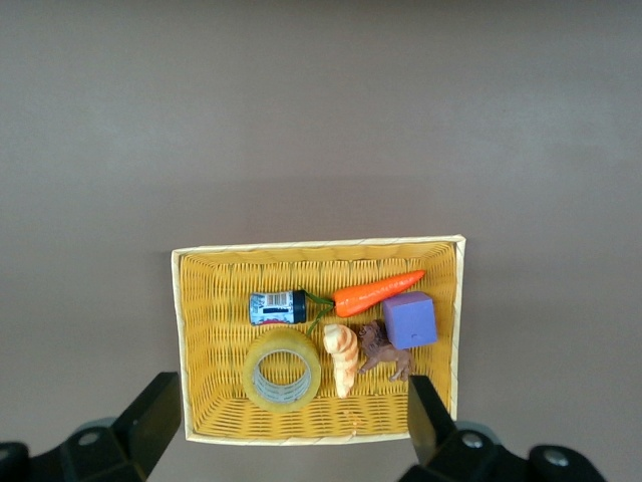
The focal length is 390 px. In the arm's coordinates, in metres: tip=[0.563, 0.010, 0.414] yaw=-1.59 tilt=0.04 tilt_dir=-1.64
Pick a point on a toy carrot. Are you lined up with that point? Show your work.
Toy carrot: pixel (351, 300)
Spot straight below the gripper: (301, 254)
Gap right in the picture ≈ 0.069 m
Gap up in the picture ≈ -0.070 m
Picture right, in the arm's axes = (cos(yaw), sin(yaw)) = (cos(-1.59), sin(-1.59)) = (-0.019, -1.000)
Picture up, in the arm's axes = (-sin(yaw), cos(yaw)) = (1.000, -0.019)
Move = gap right × picture right + gap up × picture up = 0.069 × (-0.019, -1.000) + (-0.070) × (1.000, -0.019) = (-0.071, -0.068) m
Goal = tip + move = (0.563, 0.010) + (-0.071, -0.068) = (0.492, -0.058) m
Length of the move = √((-0.071)² + (-0.068)²) = 0.098 m
Lined up (within 0.02 m)? 0.098 ≥ 0.02, so no
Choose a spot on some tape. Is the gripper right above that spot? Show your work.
Tape: pixel (275, 397)
Spot straight below the gripper: (301, 254)
Gap right in the picture ≈ -0.043 m
Gap up in the picture ≈ -0.209 m
Picture right, in the arm's axes = (cos(yaw), sin(yaw)) = (cos(-1.59), sin(-1.59)) = (-0.019, -1.000)
Picture up, in the arm's axes = (-sin(yaw), cos(yaw)) = (1.000, -0.019)
Move = gap right × picture right + gap up × picture up = -0.043 × (-0.019, -1.000) + (-0.209) × (1.000, -0.019) = (-0.208, 0.047) m
Goal = tip + move = (0.563, 0.010) + (-0.208, 0.047) = (0.355, 0.057) m
Length of the move = √((-0.208)² + 0.047²) = 0.213 m
Lined up (within 0.02 m)? 0.213 ≥ 0.02, so no
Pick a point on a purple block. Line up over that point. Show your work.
Purple block: pixel (408, 311)
Spot straight below the gripper: (301, 254)
Gap right in the picture ≈ 0.145 m
Gap up in the picture ≈ -0.080 m
Picture right, in the arm's axes = (cos(yaw), sin(yaw)) = (cos(-1.59), sin(-1.59)) = (-0.019, -1.000)
Picture up, in the arm's axes = (-sin(yaw), cos(yaw)) = (1.000, -0.019)
Move = gap right × picture right + gap up × picture up = 0.145 × (-0.019, -1.000) + (-0.080) × (1.000, -0.019) = (-0.083, -0.143) m
Goal = tip + move = (0.563, 0.010) + (-0.083, -0.143) = (0.480, -0.133) m
Length of the move = √((-0.083)² + (-0.143)²) = 0.165 m
Lined up before moving (within 0.02 m)? 0.165 ≥ 0.02, so no
